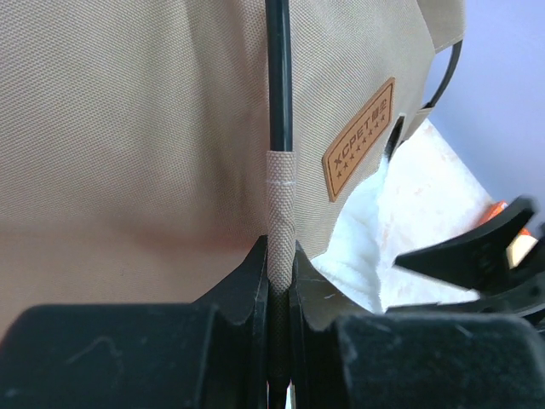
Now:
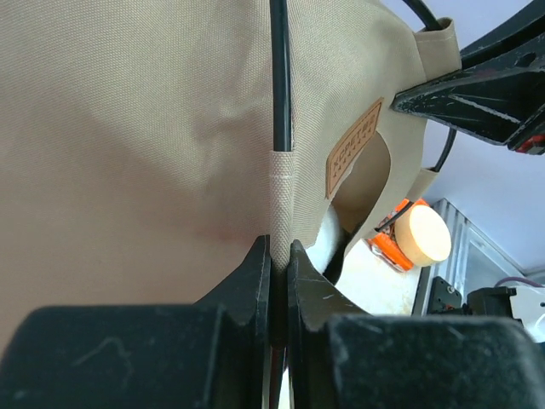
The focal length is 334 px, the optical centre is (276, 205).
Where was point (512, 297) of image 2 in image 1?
out of view
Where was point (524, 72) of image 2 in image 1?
out of view
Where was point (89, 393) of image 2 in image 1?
on the gripper
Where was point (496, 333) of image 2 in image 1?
on the gripper
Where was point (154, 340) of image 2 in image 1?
on the gripper
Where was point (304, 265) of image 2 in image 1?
on the gripper
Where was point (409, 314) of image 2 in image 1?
on the gripper
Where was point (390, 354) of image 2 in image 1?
on the gripper
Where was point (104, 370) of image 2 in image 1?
on the gripper
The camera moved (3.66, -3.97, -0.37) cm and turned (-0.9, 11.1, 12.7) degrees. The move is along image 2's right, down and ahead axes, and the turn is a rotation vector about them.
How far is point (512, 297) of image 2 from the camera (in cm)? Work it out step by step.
Match in image 1: out of view, so can't triangulate
Depth: about 47.2 cm
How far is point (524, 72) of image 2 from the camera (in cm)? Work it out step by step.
Match in image 1: out of view, so can't triangulate
Depth: about 18.4 cm
